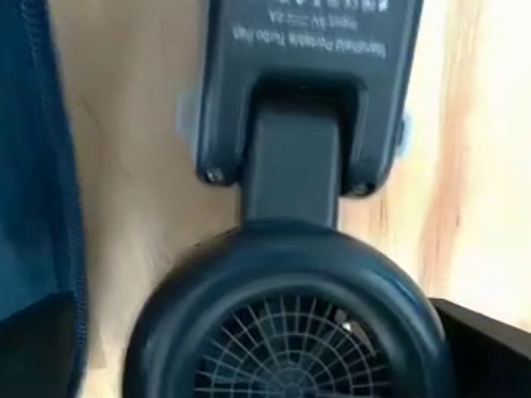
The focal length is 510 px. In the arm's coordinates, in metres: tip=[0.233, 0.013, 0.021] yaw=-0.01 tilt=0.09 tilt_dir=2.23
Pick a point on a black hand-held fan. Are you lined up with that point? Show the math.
Black hand-held fan: at (288, 370)
Where the gripper would land: (252, 321)
Gap right in the image ≈ 0.005 m
Gap up in the image ≈ 0.005 m, ignoring height (the point only appears below the landing spot because of the viewpoint)
Image right, in the arm's axes = (cos(yaw), sin(yaw)) = (cos(-0.01), sin(-0.01)) = (1.000, -0.010)
Image up, in the arm's axes = (-sin(yaw), cos(yaw)) = (0.010, 1.000)
Move = gap right · image right + gap up · image up = 0.005 · (1.000, -0.010) + 0.005 · (0.010, 1.000) = (0.005, 0.005) m
New position = tip + move = (0.233, 0.013) + (0.005, 0.005) = (0.238, 0.018) m
Length of the move = √(0.005² + 0.005²) = 0.007 m
Lined up (within 0.02 m)? 0.007 < 0.02, so yes
